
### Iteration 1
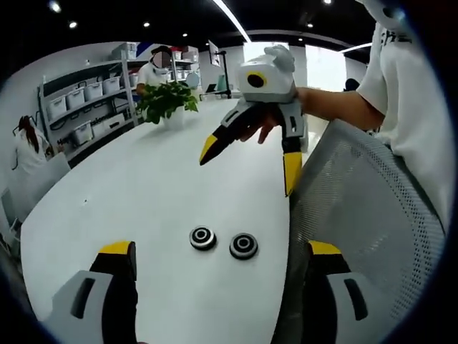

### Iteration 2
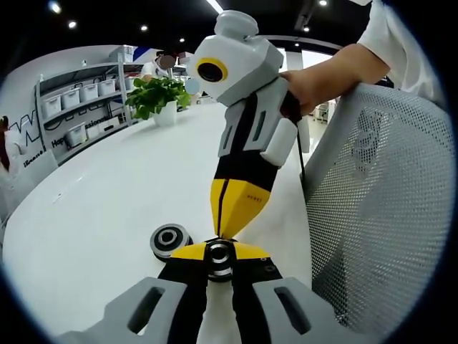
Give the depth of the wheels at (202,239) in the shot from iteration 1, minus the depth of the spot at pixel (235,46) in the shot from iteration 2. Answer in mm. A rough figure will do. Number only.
145
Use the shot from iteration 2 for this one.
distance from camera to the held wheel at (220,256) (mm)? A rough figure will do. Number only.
120
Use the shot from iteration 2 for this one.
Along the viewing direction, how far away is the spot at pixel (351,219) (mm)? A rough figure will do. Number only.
125
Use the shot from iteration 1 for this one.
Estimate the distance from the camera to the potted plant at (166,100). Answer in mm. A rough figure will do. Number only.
703
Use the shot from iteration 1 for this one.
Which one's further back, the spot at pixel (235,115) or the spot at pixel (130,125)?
spot at pixel (130,125)
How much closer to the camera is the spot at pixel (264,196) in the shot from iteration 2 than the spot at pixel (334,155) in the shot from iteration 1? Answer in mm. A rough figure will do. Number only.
127
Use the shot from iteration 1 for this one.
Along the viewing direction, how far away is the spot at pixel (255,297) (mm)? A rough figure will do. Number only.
155
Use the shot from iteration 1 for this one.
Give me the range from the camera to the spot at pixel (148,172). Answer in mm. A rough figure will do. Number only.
450
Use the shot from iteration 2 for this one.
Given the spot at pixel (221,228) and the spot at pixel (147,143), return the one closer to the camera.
spot at pixel (221,228)
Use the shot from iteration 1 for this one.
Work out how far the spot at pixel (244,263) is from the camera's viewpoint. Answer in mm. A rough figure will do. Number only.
203
